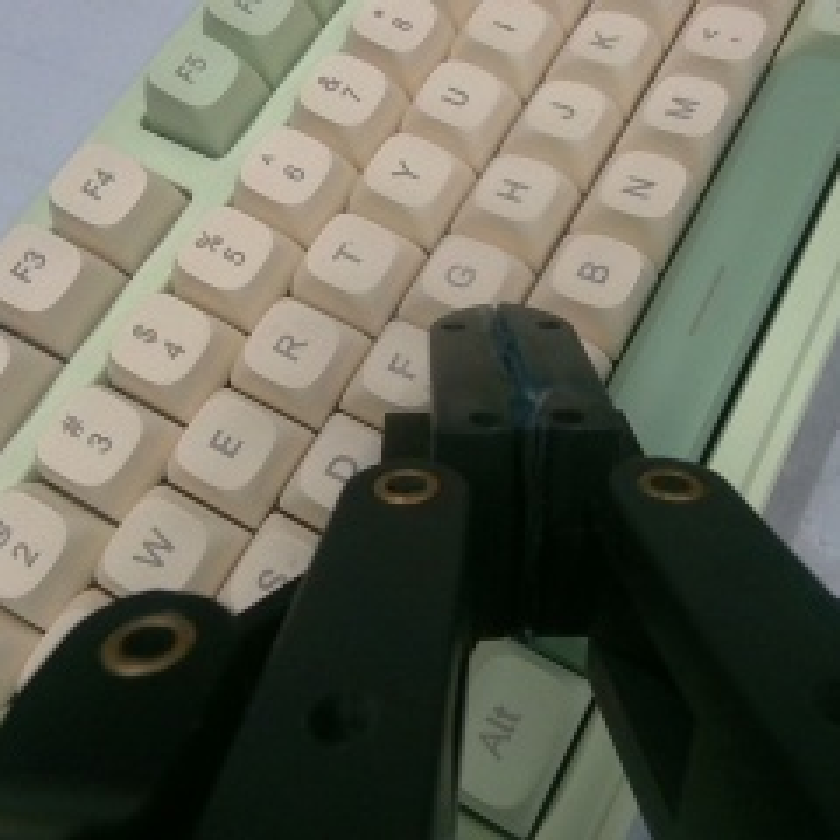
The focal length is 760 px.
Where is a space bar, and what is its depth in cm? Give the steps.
Pixel: (684, 358)
Opposite edges: (708, 196), (800, 238)
Size in pixels = sqrt((800 - 708)^2 + (238 - 196)^2) = 101 px
True size: about 1.7 cm
Distance = focal length * true size / size in pixels = 760 * 1.7 / 101 = 12.8 cm
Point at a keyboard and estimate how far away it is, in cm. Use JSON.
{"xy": [365, 166], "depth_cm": 13.8}
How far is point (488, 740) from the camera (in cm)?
9.9
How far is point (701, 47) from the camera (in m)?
0.138
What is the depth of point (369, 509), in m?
0.074
